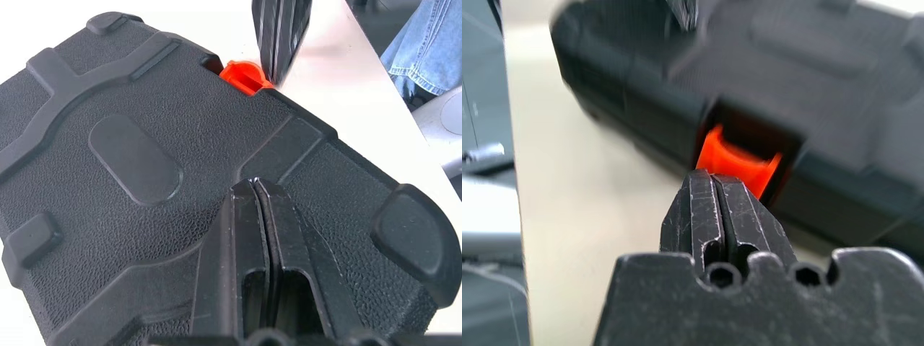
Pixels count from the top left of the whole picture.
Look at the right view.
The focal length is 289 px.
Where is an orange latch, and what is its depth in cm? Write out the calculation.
Location: (734, 157)
Edge pixels: (704, 143), (770, 177)
Span in pixels = √((770 - 704)² + (177 - 143)²) = 74 px
True span ≈ 2.7 cm
Depth = focal length × true span / span in pixels = 289 × 2.7 / 74 = 10.5 cm
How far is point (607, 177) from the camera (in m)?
0.152
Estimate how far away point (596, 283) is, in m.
0.127
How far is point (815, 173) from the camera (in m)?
0.101
